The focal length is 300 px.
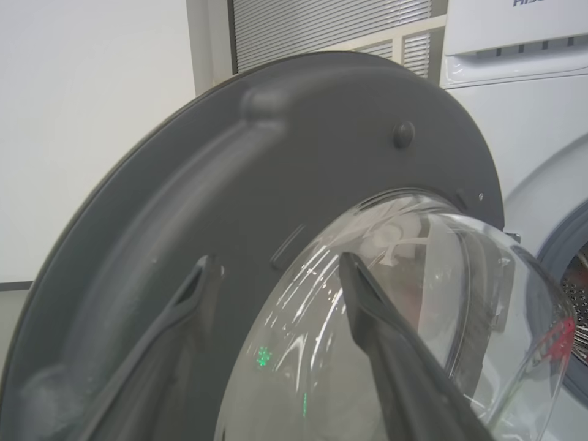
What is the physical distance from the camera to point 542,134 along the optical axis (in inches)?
12.99

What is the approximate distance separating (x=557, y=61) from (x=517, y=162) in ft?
0.357

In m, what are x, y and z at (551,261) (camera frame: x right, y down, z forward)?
(0.310, 0.049, 0.368)

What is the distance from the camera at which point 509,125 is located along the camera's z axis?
345mm

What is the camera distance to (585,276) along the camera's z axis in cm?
40.1

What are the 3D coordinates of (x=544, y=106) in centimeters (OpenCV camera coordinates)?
(26.8, -12.2, 32.2)

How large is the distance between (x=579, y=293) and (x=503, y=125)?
26.2cm

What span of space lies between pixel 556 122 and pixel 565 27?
94 mm

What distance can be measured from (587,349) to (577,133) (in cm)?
31.2

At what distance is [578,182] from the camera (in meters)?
0.334

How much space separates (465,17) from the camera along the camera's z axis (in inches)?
13.69

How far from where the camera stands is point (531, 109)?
1.081 feet

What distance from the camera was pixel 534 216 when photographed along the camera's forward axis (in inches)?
14.48

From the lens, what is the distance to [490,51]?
0.339 m
